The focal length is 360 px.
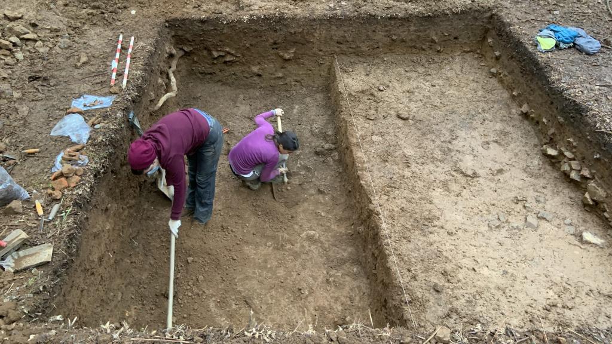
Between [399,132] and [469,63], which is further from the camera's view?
[469,63]

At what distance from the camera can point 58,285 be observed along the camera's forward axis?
2510 mm

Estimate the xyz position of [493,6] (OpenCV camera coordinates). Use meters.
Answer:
(2.65, -2.35, 5.16)

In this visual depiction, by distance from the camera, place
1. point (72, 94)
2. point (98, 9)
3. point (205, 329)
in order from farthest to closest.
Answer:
point (98, 9) > point (72, 94) > point (205, 329)

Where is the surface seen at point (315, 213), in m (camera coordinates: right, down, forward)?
(0.11, 0.47, 4.11)

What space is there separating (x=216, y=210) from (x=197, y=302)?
1.05 m

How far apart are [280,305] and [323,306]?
408 millimetres

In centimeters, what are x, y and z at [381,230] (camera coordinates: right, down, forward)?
(70, 55, 341)

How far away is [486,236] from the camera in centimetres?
341

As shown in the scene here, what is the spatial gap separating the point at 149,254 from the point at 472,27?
521 cm

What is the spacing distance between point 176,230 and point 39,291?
1027mm

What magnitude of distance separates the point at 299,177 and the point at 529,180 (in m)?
2.52

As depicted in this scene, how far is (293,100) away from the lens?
17.7ft

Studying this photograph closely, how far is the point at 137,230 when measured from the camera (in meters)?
3.72

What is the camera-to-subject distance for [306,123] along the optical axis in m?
5.07

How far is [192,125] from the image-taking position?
116 inches

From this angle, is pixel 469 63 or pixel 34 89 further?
pixel 469 63

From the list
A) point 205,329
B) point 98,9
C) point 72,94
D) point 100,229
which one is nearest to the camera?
point 205,329

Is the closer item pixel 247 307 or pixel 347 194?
pixel 247 307

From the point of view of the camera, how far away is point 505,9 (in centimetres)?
509

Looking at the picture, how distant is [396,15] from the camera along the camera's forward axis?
5078 millimetres

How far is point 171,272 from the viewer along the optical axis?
9.98ft

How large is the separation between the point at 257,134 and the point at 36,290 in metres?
2.21
